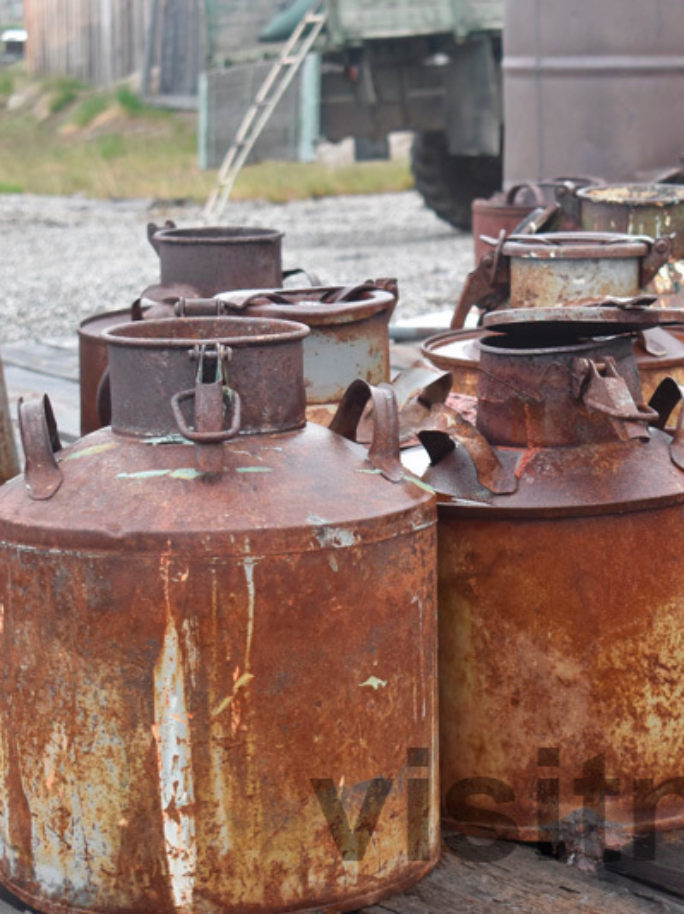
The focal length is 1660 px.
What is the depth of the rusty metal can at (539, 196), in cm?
504.3
